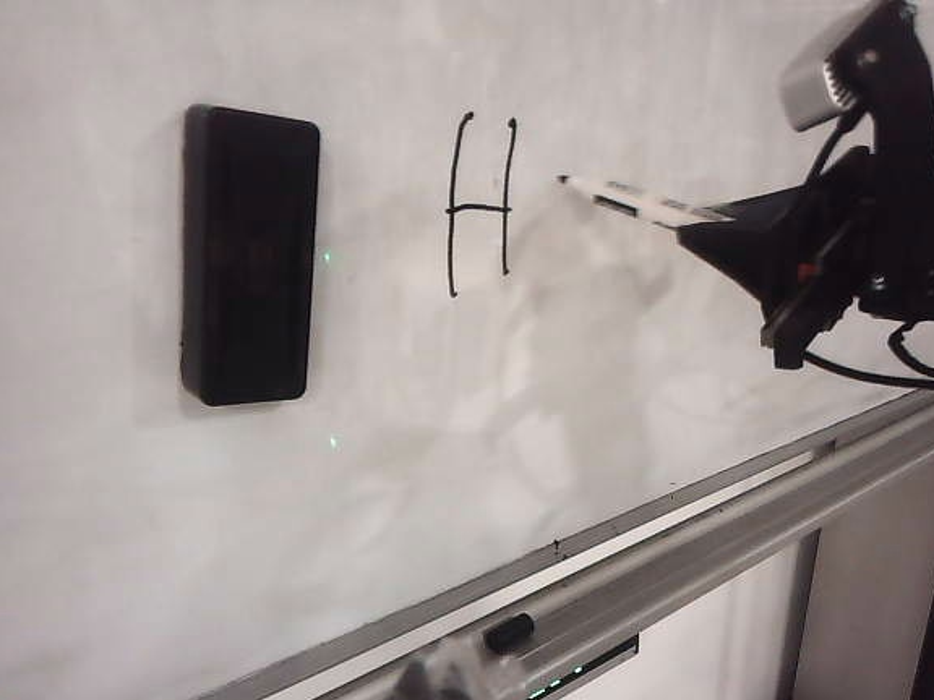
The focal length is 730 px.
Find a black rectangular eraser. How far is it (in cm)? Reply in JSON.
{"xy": [250, 162], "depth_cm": 30.5}
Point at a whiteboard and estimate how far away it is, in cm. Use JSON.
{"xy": [167, 543], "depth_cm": 35.7}
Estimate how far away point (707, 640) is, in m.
1.30
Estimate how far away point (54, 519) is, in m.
0.32
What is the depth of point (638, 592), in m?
0.55
